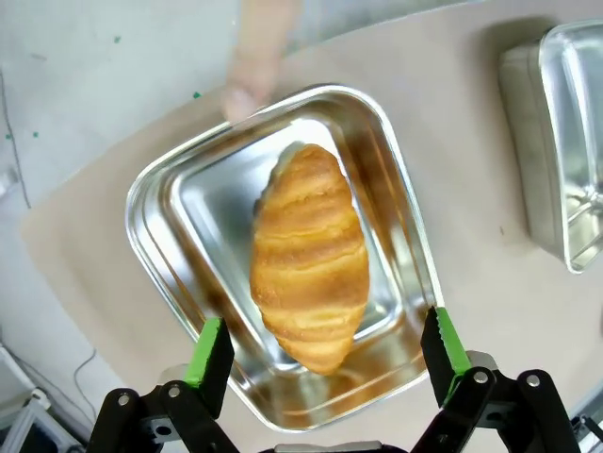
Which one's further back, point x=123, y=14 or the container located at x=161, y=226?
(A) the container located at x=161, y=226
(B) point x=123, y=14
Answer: (B)
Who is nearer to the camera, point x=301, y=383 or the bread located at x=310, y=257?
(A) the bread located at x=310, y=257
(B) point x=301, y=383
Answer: (A)
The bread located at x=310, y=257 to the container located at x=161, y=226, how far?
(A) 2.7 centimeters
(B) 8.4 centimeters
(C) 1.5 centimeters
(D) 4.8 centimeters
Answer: (B)
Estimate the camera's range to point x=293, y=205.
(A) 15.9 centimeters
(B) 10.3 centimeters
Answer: (A)
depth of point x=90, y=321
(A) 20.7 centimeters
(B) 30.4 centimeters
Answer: (A)
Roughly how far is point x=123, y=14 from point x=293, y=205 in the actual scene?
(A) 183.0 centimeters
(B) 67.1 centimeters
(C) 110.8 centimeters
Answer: (C)
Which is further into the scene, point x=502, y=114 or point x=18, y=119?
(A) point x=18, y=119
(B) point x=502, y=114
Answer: (A)
